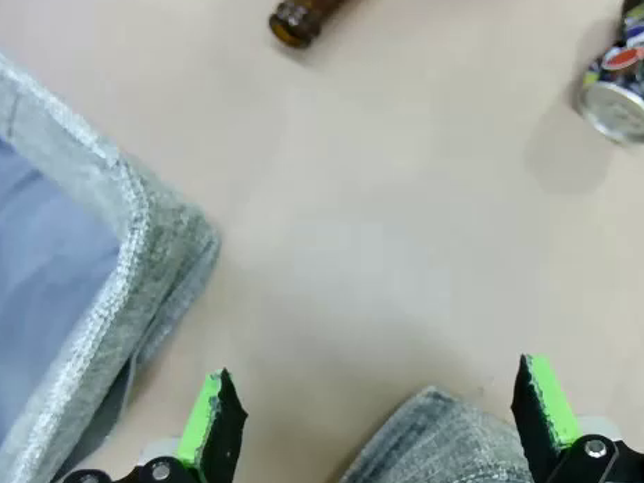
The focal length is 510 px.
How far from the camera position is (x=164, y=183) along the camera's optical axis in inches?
10.28

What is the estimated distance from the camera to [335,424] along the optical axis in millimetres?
234

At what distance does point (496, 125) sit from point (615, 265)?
9.9 cm

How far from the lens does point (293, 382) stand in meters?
0.24

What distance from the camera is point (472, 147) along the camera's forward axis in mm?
255

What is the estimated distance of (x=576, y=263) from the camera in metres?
0.24

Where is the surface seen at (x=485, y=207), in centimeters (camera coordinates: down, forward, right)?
(-1.8, 24.8, 8.3)

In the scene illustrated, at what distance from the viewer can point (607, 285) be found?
0.771ft

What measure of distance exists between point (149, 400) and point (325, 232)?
4.98 inches

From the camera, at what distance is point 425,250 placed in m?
0.25

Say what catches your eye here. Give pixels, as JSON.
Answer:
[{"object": "CAN basket", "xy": [432, 435]}]

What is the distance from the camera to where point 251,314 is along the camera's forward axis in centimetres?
24.8

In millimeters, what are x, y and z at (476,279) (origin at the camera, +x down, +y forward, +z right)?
(19, 242, 76)

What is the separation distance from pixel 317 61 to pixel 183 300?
147 millimetres

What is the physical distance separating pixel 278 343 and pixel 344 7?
19.4 cm
